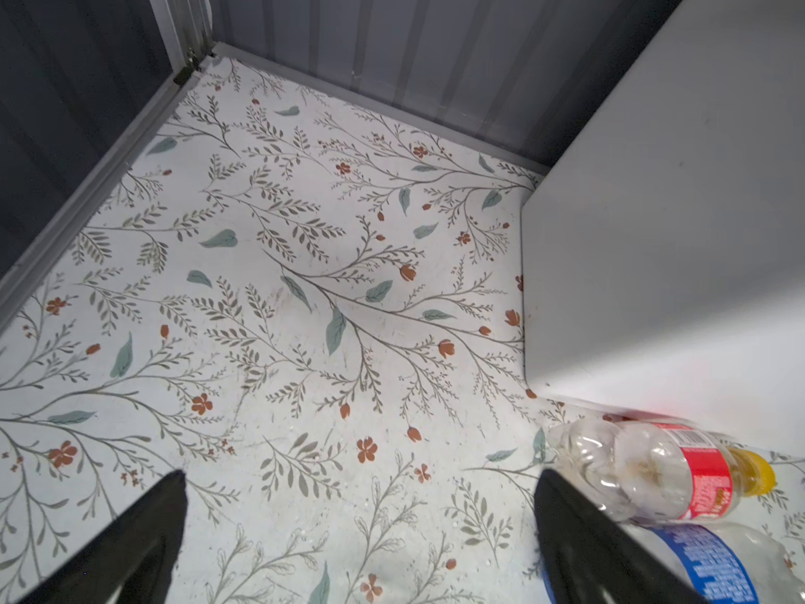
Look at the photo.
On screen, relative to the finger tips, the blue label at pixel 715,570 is lower.
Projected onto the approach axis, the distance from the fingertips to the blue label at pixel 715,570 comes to 5.9 centimeters.
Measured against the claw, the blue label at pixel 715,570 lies right.
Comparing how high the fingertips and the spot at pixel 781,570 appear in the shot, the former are higher.
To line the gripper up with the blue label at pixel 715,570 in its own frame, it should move 22.4 centimeters to the right and 15.6 centimeters down.
